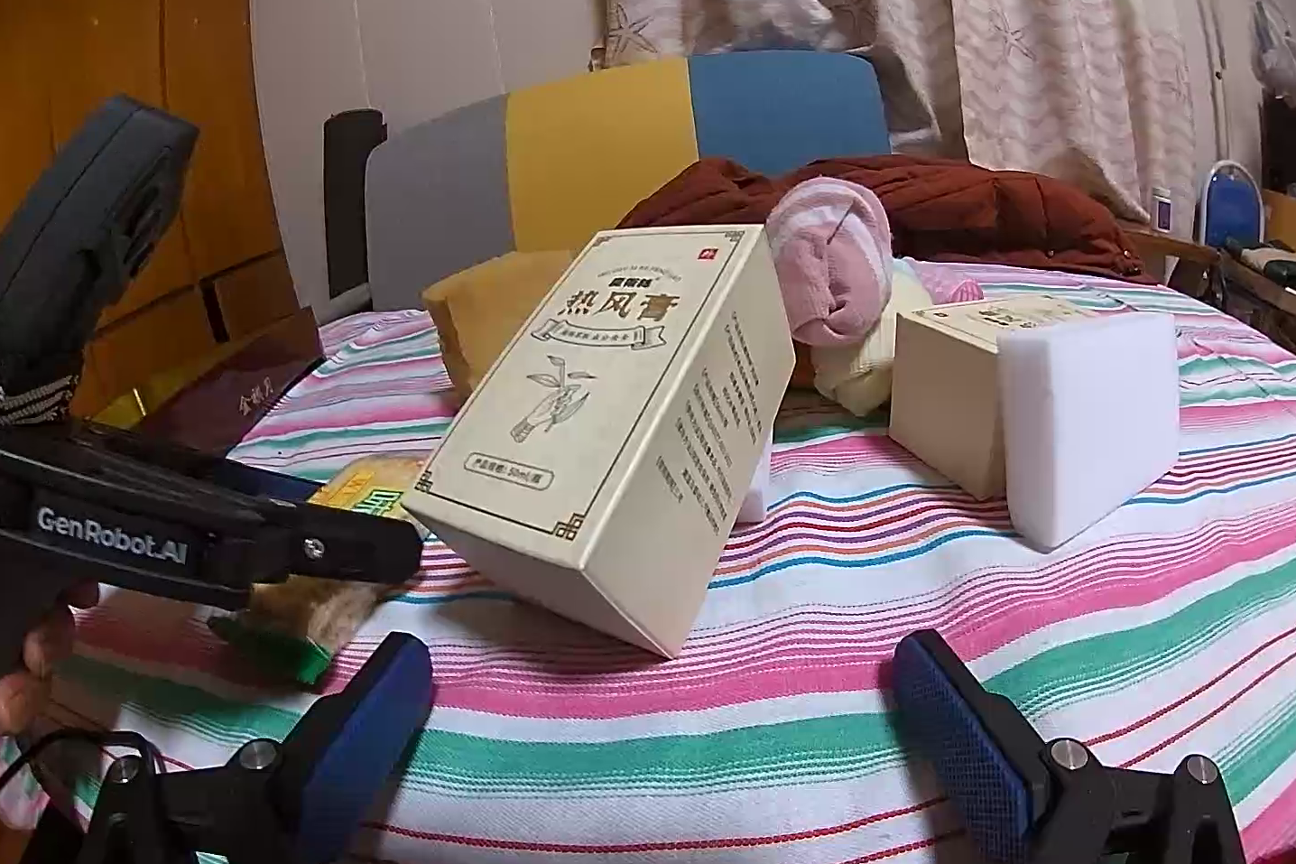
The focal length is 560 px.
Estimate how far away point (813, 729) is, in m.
0.10
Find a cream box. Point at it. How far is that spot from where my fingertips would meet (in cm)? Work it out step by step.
Where the fingertips would meet: pixel (663, 623), depth ≈ 12.9 cm
Cream box: pixel (608, 415), depth ≈ 10.8 cm
Forward = object depth - fingertip depth = 10.8 - 12.9 = -2.1 cm
Right of the fingertips ≈ -1.1 cm
Down from the fingertips ≈ -4.7 cm
Total distance = sqrt(forward^2 + right^2 + down^2) = sqrt((-2.1)^2 + (-1.1)^2 + (-4.7)^2) = 5.3 cm
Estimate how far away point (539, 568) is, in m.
0.10
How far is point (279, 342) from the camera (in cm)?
35.0
